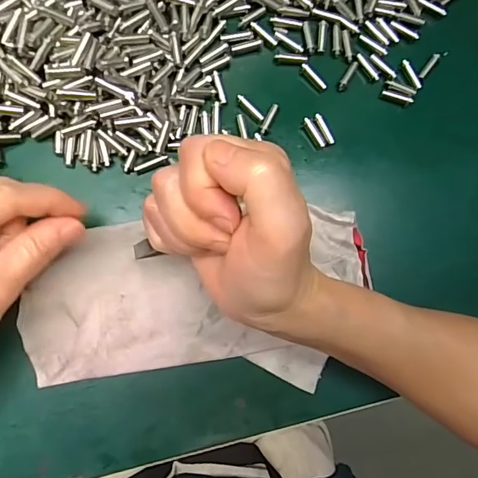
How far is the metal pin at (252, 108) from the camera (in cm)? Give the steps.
Edge pixels: (236, 96), (262, 121)
Real size ≈ 2.2 cm
Size in pixels = √((262 - 236)² + (121 - 96)²) = 36 px
Focal length ≈ 460 px
Depth = focal length × real size / size in pixels = 460 × 2.2 / 36 = 28.1 cm
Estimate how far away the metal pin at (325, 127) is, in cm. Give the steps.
Edge pixels: (315, 113), (332, 144)
Real size ≈ 2.2 cm
Size in pixels = √((332 - 315)² + (144 - 113)²) = 35 px
Depth = focal length × real size / size in pixels = 460 × 2.2 / 35 = 28.9 cm
